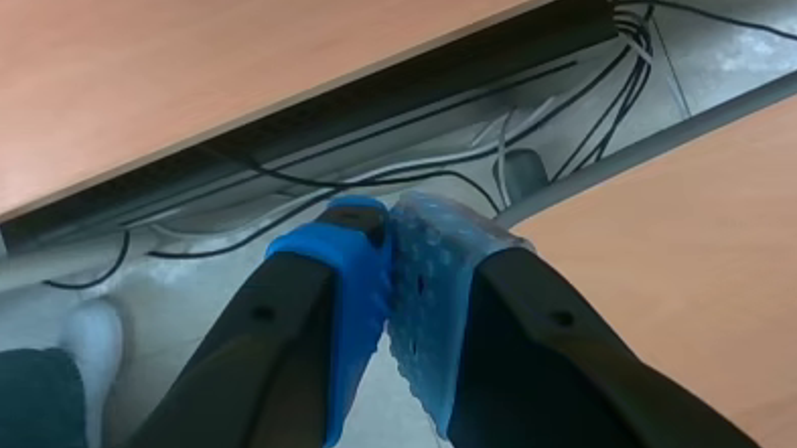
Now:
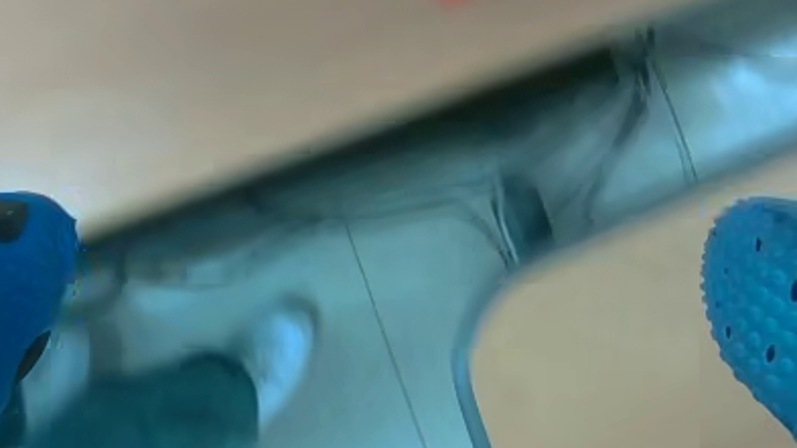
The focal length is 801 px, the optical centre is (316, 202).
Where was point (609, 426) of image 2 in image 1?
hidden
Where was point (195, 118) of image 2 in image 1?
[189, 74]
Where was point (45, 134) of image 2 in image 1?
[39, 93]
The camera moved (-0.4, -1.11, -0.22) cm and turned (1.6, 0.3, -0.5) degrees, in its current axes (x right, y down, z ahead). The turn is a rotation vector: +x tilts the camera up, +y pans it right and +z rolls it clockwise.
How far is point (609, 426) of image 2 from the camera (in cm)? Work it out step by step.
Same point in image 1: hidden, so can't triangulate
Depth ≈ 34.2 cm
